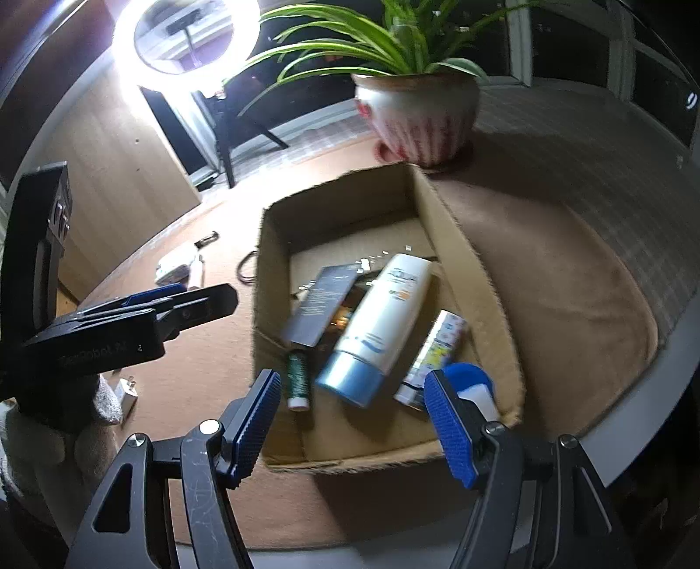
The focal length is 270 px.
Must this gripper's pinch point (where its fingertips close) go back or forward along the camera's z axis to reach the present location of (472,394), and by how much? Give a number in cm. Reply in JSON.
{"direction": "forward", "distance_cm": 3.4}

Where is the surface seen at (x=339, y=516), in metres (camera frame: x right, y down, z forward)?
(-0.009, 0.173, 0.168)

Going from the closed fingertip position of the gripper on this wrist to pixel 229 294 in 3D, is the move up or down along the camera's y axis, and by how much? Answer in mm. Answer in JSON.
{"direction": "up", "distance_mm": 41}

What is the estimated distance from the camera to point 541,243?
0.237 m

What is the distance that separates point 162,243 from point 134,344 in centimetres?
48.9

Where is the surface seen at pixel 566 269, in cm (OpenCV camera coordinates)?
(22.6, -3.5, 21.6)

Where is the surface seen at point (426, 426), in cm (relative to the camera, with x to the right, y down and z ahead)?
(5.8, 9.6, 18.6)

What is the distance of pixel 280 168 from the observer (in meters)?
0.451

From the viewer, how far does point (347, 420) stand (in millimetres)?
205

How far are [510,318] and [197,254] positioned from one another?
41.6 cm

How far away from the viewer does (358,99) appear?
26.4 cm

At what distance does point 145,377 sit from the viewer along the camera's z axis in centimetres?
29.0

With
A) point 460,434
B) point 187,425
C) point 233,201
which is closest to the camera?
point 460,434

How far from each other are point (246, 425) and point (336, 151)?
0.462 meters

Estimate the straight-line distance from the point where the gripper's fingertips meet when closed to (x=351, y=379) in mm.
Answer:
60

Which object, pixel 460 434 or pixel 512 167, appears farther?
pixel 512 167

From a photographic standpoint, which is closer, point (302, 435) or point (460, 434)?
point (460, 434)

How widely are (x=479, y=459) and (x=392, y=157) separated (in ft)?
1.312

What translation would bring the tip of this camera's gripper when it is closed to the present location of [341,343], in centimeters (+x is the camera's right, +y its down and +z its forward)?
(-0.9, -0.5, 7.6)

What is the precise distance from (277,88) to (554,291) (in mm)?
655

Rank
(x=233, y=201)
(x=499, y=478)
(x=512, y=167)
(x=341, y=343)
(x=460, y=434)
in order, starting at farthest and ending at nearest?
(x=233, y=201)
(x=512, y=167)
(x=341, y=343)
(x=460, y=434)
(x=499, y=478)

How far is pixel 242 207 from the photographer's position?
16.11 inches

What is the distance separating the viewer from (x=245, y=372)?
0.255 m

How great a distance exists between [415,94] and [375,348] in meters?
0.261

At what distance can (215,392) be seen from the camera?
25.1 centimetres

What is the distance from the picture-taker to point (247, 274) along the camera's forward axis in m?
0.323

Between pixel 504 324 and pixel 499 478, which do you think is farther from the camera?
pixel 504 324
